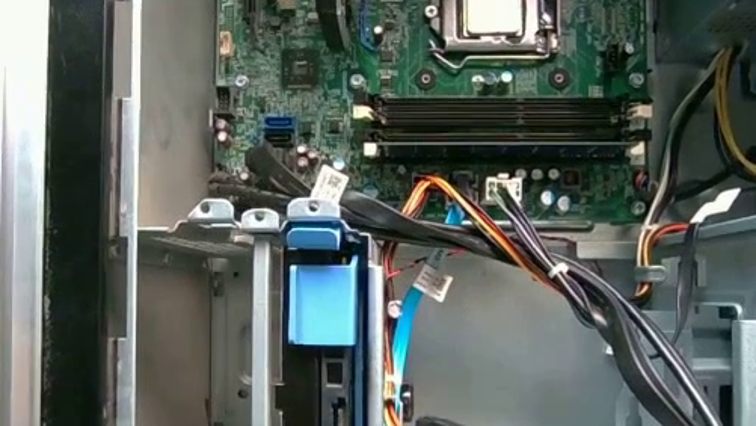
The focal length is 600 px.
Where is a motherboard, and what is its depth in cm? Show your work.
Position in the image: (397, 46)
Edges: (216, 66), (648, 66)
Span in the image = 648 - 216 = 432 px
Actual span: about 24.5 cm
Distance = focal length * actual span / span in the image = 600 * 24.5 / 432 = 34.0 cm
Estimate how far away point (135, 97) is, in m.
0.188
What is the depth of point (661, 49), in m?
0.336
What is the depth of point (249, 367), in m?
0.352
